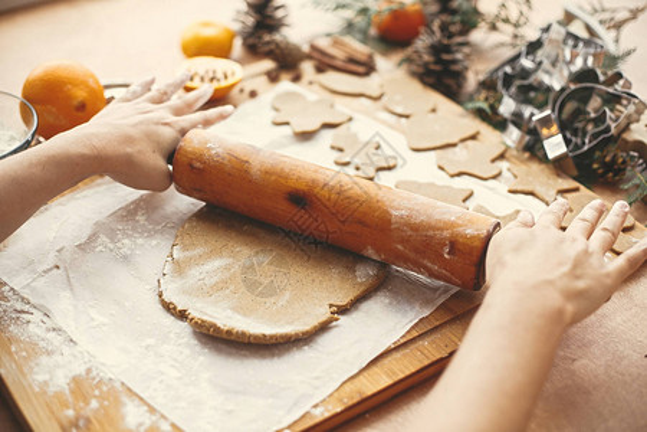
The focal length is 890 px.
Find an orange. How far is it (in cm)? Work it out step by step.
Position in the image: (62, 95)
Edges: (26, 100), (102, 91)
Apparent span = √((102 − 26)² + (100 − 91)²) = 77 px
Physical span ≈ 7.0 cm
Depth = focal length × physical span ÷ apparent span = 890 × 7.0 ÷ 77 = 80.9 cm
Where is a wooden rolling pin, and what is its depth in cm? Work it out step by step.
Position in the image: (337, 208)
Edges: (176, 156), (483, 257)
Apparent span = √((483 − 176)² + (257 − 156)²) = 323 px
Physical span ≈ 26.3 cm
Depth = focal length × physical span ÷ apparent span = 890 × 26.3 ÷ 323 = 72.5 cm
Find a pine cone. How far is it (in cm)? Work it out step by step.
Position in the image: (440, 56)
Edges: (436, 19), (447, 95)
Apparent span = √((447 − 436)² + (95 − 19)²) = 77 px
Physical span ≈ 8.3 cm
Depth = focal length × physical span ÷ apparent span = 890 × 8.3 ÷ 77 = 95.9 cm
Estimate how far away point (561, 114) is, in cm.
85.2
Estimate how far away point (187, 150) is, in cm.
75.8
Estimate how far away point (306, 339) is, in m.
0.684
